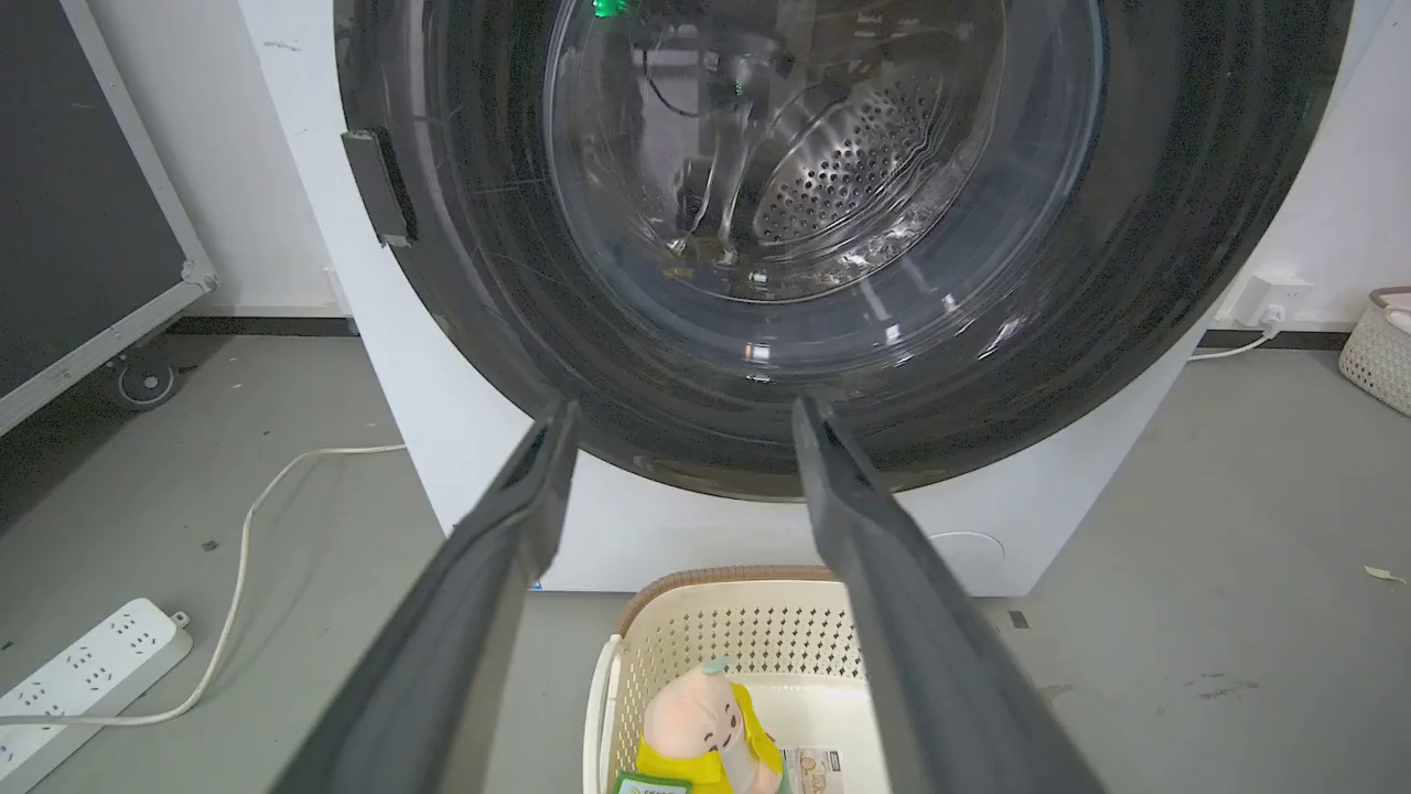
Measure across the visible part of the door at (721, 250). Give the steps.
Physical span ≈ 47.0 cm
Endpoints: (394, 250), (1251, 250)
Span in pixels = 1251 - 394 = 857 px
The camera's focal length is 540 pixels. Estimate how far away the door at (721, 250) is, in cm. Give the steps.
Depth = focal length × physical span / span in pixels = 540 × 47.0 / 857 = 29.6 cm
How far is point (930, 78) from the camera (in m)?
0.320
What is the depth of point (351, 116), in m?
0.250
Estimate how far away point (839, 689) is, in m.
0.512
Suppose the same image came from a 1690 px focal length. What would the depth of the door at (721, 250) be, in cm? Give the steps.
Depth = focal length × physical span / span in pixels = 1690 × 47.0 / 857 = 92.7 cm
